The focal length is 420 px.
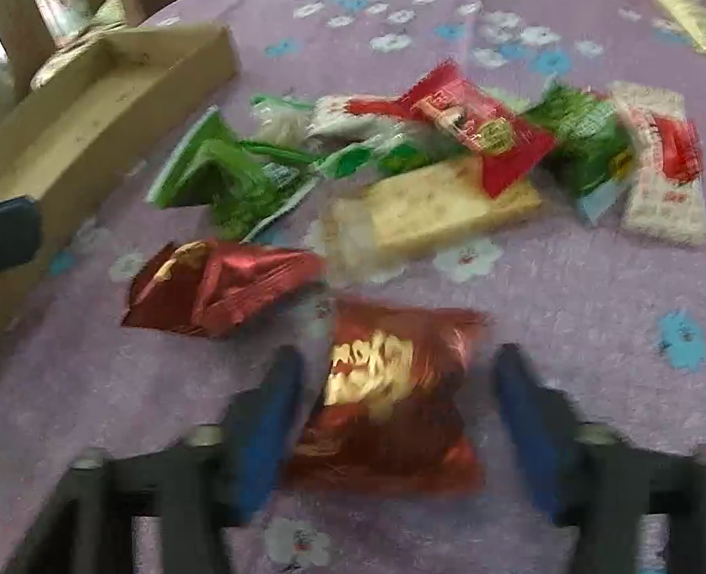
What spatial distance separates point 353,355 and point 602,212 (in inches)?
4.70

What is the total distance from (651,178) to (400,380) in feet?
0.409

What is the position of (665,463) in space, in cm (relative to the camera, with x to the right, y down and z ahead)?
(6.2, 3.9, 6.1)

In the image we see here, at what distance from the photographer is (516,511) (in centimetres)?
10.1

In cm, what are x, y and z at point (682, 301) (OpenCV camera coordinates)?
(12.2, 0.9, 11.9)

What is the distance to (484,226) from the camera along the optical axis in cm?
15.0

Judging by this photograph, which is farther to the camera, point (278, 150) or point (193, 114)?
point (193, 114)

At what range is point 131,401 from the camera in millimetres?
143

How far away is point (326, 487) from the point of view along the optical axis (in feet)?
0.364

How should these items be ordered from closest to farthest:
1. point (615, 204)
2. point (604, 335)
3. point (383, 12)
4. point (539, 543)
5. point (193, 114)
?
point (539, 543) → point (604, 335) → point (615, 204) → point (193, 114) → point (383, 12)

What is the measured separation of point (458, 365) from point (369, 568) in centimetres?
6.7

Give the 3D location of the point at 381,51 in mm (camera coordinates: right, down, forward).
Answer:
(16, -154, 241)

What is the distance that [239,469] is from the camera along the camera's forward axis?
74mm

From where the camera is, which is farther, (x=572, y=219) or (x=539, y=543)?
(x=572, y=219)

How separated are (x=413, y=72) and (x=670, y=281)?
0.599 ft

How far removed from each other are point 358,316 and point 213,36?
9.33 inches

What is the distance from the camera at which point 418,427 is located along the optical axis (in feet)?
0.327

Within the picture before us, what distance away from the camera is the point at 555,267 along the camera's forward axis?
0.458 feet

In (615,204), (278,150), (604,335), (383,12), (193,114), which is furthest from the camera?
(383,12)

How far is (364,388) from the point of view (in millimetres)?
101

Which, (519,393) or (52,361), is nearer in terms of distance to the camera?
(519,393)

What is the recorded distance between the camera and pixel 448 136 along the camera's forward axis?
0.160 m
